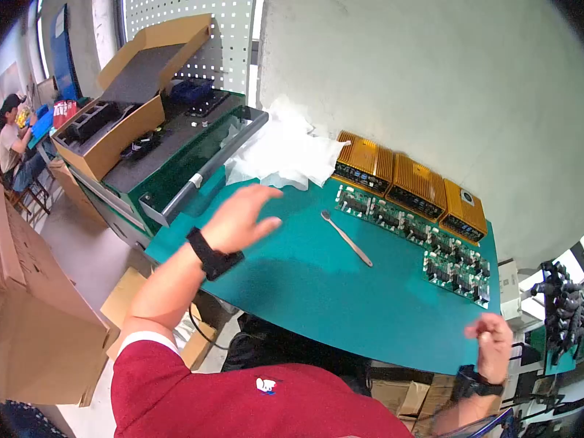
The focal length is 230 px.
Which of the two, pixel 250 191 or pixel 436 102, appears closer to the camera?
pixel 250 191

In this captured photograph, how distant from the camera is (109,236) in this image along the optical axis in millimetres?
1305

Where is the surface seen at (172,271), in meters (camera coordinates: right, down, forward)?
(-0.167, 0.071, 0.276)

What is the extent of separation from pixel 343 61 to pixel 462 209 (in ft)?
1.84

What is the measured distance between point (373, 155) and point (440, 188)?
24.2 cm

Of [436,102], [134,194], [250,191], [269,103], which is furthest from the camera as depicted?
[269,103]

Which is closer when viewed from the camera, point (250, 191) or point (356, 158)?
point (250, 191)

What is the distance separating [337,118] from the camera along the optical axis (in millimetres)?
668

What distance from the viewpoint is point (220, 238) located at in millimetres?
290

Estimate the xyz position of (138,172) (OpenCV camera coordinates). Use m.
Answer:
(-0.341, -0.106, 0.409)

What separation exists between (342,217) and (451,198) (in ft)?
1.23

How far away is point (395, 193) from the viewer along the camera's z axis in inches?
22.61

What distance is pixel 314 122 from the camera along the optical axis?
27.64 inches

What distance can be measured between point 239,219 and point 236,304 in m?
0.20

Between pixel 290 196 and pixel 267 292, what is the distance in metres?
0.24

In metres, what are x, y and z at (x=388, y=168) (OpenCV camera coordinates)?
(0.273, -0.145, 0.587)

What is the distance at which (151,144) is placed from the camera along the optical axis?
0.45 meters

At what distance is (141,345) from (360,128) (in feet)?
2.48

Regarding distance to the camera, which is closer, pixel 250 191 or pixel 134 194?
pixel 250 191

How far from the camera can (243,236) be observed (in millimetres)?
303

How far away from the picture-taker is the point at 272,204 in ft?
1.78

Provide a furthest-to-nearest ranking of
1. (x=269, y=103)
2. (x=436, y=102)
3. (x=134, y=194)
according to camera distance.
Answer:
1. (x=269, y=103)
2. (x=436, y=102)
3. (x=134, y=194)

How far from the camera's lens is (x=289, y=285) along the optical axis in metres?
0.44
